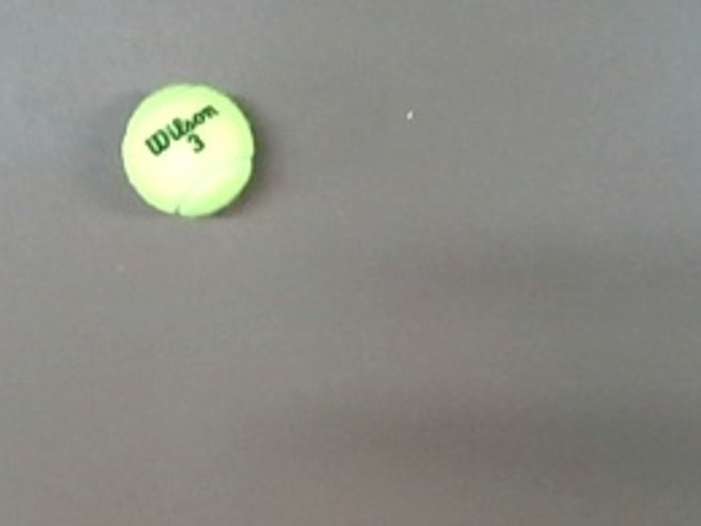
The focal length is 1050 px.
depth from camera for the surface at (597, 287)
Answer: That's 24.1 in.
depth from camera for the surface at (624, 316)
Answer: That's 24.3 in.
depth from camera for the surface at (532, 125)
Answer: That's 23.7 in.
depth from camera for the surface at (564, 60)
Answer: That's 23.6 in.
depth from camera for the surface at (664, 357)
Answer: That's 24.4 in.
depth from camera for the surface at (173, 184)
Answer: That's 21.0 in.
